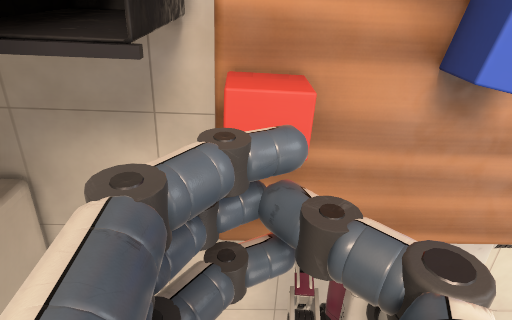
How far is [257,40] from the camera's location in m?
0.254

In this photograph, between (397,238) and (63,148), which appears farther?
(63,148)

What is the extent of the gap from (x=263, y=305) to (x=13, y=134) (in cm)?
116.1

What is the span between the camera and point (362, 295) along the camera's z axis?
0.317 feet

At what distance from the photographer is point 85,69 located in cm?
103.9

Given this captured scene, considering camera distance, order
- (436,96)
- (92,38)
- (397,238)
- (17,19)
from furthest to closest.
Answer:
(17,19) → (92,38) → (436,96) → (397,238)

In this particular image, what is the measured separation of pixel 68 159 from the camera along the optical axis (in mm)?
1170

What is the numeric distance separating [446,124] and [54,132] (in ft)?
3.832

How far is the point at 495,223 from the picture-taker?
33.9cm

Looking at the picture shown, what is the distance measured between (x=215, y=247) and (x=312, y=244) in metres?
0.040

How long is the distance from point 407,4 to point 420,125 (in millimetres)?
97

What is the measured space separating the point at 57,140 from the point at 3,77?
0.234 meters

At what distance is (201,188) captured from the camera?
0.086 meters

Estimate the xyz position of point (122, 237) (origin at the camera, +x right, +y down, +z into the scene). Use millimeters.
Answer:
(-23, 14, 61)

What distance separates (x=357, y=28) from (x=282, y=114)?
9.0cm

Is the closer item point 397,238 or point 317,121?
point 397,238

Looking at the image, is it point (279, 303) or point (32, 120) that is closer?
point (32, 120)

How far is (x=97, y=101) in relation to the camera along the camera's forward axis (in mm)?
1084

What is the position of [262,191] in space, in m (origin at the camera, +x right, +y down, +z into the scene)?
(0.002, 0.011, 0.125)

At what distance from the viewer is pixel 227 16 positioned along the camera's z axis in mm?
246

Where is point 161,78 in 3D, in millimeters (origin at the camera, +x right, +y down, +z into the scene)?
(-289, -249, 1059)

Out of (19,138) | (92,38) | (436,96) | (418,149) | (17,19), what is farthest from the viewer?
(19,138)

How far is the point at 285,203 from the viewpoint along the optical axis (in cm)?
11.5
